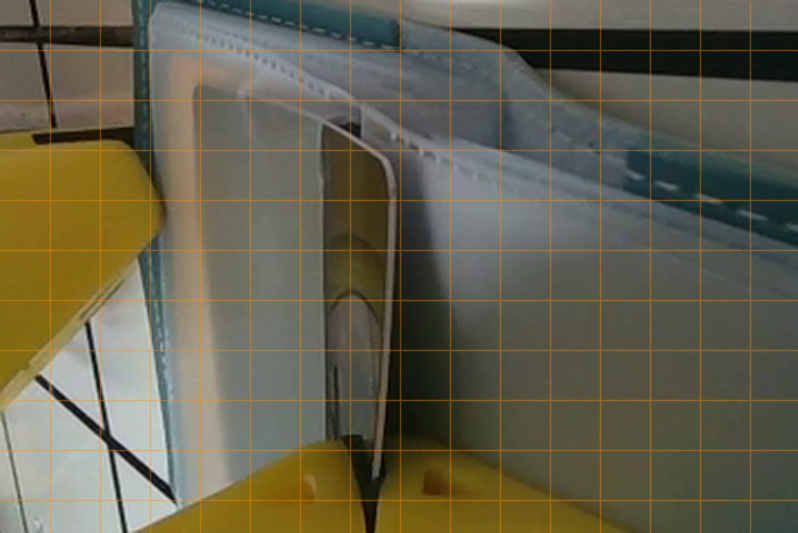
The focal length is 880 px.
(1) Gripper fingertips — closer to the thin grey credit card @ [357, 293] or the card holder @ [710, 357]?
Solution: thin grey credit card
